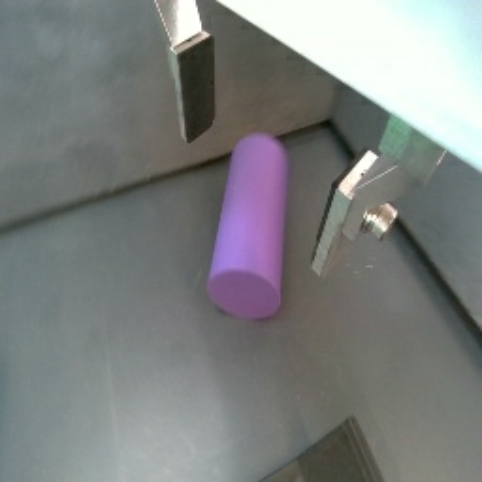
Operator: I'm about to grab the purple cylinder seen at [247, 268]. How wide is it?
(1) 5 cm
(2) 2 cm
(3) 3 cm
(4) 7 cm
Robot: (1)
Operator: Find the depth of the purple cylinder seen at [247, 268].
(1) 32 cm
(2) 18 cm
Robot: (2)
